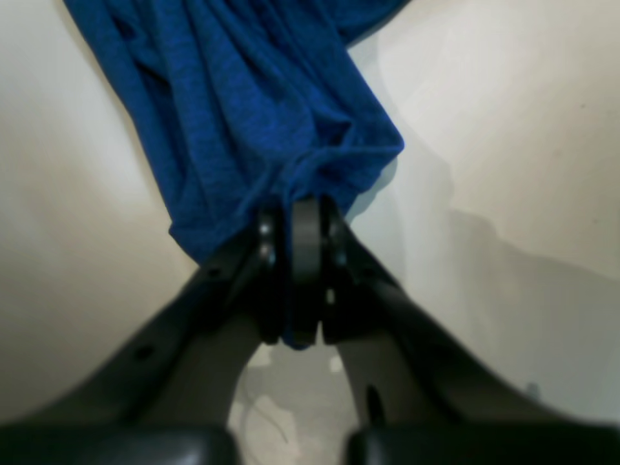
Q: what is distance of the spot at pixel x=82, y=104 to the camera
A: Approximately 8.2 inches.
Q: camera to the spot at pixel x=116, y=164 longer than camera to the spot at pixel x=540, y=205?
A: Yes.
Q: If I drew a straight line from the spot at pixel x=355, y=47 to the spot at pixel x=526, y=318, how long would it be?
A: Approximately 5.2 inches.
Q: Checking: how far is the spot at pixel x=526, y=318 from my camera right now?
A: Approximately 5.8 inches.
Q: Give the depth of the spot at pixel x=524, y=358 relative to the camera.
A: Approximately 5.9 inches.
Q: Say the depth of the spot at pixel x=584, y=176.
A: Approximately 5.2 inches.
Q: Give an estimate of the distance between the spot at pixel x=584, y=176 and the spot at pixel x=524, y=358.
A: Approximately 3.0 inches.
